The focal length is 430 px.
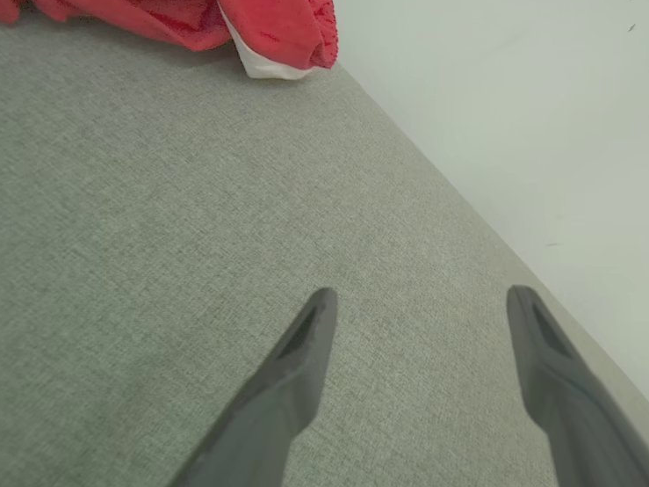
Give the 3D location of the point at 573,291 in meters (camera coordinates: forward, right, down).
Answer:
(0.637, 0.407, 0.076)

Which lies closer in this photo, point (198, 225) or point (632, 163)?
point (198, 225)

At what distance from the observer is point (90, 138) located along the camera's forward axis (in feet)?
0.687

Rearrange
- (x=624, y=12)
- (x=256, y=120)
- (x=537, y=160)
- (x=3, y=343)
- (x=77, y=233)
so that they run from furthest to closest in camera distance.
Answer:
(x=537, y=160) > (x=624, y=12) > (x=256, y=120) > (x=77, y=233) > (x=3, y=343)

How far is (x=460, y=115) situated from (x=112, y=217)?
1.691ft

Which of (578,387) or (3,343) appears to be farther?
(3,343)

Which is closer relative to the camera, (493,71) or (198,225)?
(198,225)

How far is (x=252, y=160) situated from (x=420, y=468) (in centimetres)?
19.0

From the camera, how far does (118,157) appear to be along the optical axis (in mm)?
211

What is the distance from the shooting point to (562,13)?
1.639 ft

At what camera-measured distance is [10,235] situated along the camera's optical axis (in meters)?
0.170

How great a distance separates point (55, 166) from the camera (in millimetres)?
193

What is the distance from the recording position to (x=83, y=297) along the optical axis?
0.170 m

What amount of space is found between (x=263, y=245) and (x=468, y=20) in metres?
0.477

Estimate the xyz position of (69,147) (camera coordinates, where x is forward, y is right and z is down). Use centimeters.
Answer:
(20.2, -10.2, -3.9)

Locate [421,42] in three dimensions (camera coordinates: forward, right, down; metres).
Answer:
(0.577, 0.128, -0.265)

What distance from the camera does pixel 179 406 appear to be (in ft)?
0.540

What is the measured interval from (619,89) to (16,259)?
625mm

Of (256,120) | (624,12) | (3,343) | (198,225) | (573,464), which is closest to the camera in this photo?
(573,464)

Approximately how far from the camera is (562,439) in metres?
0.066

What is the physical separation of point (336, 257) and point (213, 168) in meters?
0.078

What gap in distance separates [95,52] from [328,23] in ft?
0.488

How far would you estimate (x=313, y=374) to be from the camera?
0.089 m
